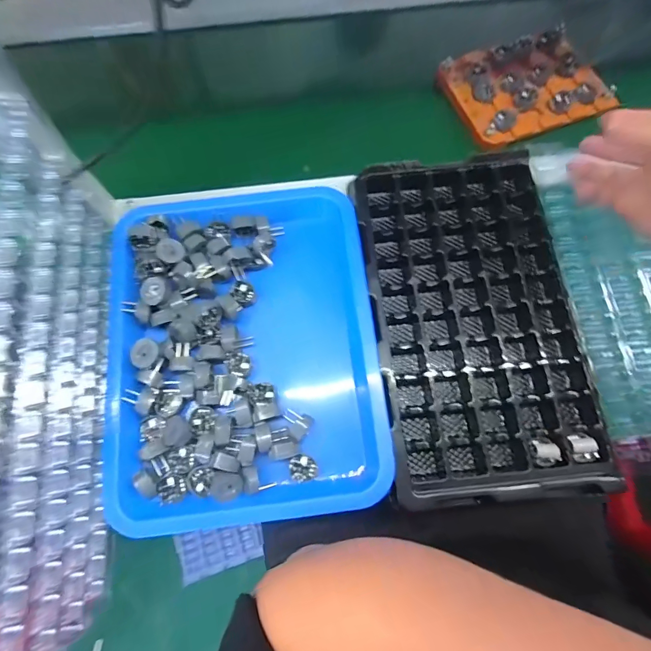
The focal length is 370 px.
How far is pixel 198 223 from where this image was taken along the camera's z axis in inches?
16.55

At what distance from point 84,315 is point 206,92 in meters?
0.579

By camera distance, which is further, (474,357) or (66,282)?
(474,357)

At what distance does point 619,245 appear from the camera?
16.24 inches

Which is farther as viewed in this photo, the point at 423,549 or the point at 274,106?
the point at 274,106

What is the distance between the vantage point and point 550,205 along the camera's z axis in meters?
0.431

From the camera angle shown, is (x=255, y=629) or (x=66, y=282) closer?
(x=255, y=629)

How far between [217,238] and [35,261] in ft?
0.587

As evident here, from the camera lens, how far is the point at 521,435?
0.343 m

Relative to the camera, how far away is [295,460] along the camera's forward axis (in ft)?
1.173

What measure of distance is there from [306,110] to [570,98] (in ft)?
1.588

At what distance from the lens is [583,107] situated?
0.483m

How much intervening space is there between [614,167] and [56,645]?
56.1 centimetres

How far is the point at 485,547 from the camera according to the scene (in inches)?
15.40

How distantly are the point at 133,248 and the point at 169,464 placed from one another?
22.4 centimetres

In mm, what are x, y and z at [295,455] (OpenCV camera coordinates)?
(-29, 125, 358)

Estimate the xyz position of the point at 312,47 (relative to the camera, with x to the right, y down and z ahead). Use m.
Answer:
(-0.025, -0.531, 0.712)

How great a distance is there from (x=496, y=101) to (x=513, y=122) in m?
0.046

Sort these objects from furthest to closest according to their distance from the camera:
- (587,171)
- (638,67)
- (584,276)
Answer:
(638,67) > (584,276) > (587,171)

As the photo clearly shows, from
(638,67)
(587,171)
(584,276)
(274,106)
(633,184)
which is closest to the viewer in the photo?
(633,184)

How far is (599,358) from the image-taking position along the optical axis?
1.263 ft

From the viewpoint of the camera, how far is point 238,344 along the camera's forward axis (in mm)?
393

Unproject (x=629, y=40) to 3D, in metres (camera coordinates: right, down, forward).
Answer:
(0.888, -0.830, 1.087)
